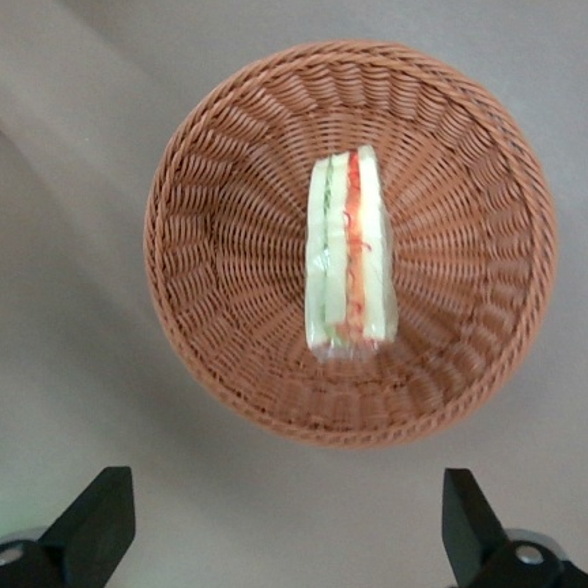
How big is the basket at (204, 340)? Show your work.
Real span ≈ 28.9 cm
Edges: (144, 243), (556, 243)
Apparent span = 556 − 144 = 412 px
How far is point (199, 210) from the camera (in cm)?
40.6
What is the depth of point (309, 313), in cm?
31.8
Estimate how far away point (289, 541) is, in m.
0.512
